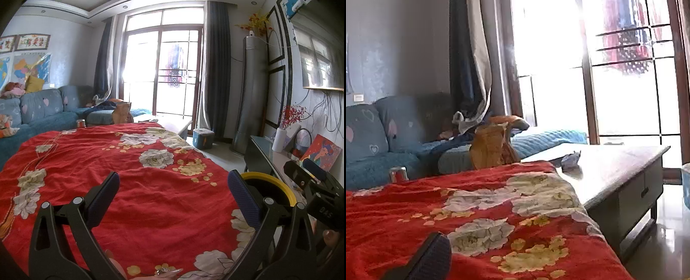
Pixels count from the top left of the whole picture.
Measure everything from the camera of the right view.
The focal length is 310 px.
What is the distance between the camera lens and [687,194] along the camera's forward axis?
162.1cm

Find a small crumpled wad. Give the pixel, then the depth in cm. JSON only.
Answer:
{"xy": [572, 160], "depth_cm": 138.1}

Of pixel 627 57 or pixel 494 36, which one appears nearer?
pixel 627 57

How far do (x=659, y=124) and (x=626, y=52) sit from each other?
64.4 cm

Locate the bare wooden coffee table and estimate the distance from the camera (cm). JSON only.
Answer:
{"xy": [620, 167], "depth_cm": 128.7}

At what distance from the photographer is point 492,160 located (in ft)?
3.972

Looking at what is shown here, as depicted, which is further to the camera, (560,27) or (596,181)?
(560,27)

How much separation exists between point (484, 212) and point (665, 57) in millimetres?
2117

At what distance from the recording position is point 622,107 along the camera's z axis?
2456mm

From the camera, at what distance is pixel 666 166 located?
220.9 cm

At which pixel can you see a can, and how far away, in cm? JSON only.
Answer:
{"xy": [398, 173], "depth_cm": 101.9}

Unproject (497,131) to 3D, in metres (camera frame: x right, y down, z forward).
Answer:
(-0.083, -0.035, 1.229)

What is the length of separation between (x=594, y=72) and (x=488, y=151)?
1660 mm

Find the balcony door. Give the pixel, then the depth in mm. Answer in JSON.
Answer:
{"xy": [620, 30], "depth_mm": 2346}

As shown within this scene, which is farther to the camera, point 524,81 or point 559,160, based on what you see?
point 524,81

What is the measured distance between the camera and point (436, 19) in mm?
3492

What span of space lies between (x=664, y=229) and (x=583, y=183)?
2.198 ft

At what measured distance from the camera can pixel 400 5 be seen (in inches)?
127.09

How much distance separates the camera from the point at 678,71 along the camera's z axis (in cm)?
203.4

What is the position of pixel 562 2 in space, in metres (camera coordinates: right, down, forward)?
(0.357, -1.246, 2.602)

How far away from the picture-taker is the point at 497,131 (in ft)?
4.032
